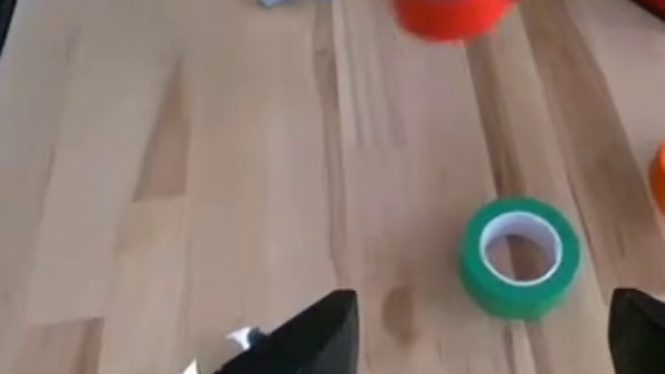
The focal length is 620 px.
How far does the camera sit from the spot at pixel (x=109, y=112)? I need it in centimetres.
Maybe 42.9 cm.
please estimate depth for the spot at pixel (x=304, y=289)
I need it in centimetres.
34.3 cm or so.
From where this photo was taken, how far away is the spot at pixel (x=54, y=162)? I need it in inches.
That's 16.3 in.
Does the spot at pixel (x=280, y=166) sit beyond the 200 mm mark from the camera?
Yes.
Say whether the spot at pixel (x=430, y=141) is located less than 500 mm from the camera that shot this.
Yes.
